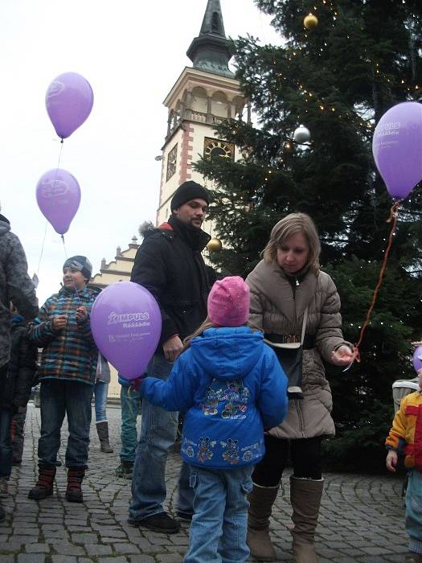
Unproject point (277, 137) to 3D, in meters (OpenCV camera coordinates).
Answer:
(1.05, -2.28, 8.98)

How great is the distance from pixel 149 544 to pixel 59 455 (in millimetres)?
3752

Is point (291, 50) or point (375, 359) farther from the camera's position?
point (291, 50)

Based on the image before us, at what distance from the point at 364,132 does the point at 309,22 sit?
1787 millimetres

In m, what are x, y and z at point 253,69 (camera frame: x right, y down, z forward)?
(0.66, -3.26, 8.74)

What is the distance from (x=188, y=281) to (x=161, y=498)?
128cm

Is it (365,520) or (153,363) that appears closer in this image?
(153,363)

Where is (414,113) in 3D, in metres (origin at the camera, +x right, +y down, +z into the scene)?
(1.44, -1.19, 4.02)

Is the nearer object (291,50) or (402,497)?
(402,497)

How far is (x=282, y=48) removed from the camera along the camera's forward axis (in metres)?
8.38

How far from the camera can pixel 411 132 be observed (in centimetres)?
397

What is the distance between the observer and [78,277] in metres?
4.28

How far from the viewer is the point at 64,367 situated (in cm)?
390

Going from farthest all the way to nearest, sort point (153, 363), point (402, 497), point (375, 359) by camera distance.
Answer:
point (375, 359) → point (402, 497) → point (153, 363)

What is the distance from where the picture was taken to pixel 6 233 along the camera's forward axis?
11.3ft

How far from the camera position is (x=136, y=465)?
3.31m

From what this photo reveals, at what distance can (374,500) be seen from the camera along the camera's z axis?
5109 mm

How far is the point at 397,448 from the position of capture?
3.21 m

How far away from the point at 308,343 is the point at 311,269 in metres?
0.41

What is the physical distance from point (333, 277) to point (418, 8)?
472 centimetres

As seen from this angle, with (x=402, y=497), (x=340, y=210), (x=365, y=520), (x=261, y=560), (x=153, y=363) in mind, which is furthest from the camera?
(x=340, y=210)

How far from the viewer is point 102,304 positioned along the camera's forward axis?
112 inches

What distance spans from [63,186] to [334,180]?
3.95 metres
